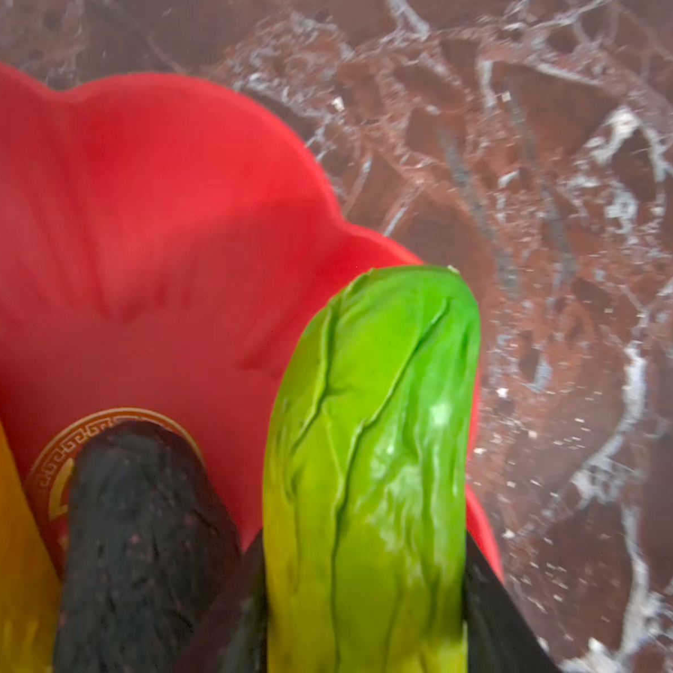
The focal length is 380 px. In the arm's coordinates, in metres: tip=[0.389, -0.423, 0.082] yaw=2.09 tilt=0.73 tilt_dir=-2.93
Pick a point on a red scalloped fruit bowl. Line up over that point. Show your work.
Red scalloped fruit bowl: pixel (109, 234)
Spot straight below the gripper: (364, 553)
Offset right in the picture ≈ -0.082 m
Offset up in the picture ≈ 0.092 m
Picture right, in the arm's axes = (cos(yaw), sin(yaw)) = (cos(2.09), sin(2.09)) = (-0.496, 0.868)
Picture up, in the arm's axes = (-sin(yaw), cos(yaw)) = (-0.868, -0.496)
Move = offset right · picture right + offset up · picture up = -0.082 · (-0.496, 0.868) + 0.092 · (-0.868, -0.496) = (-0.039, -0.117) m
Target = tip + move = (0.389, -0.423) + (-0.039, -0.117) = (0.350, -0.540) m
Length of the move = √((-0.039)² + (-0.117)²) = 0.123 m
Lined up before the move (within 0.02 m)? 0.123 ≥ 0.02, so no
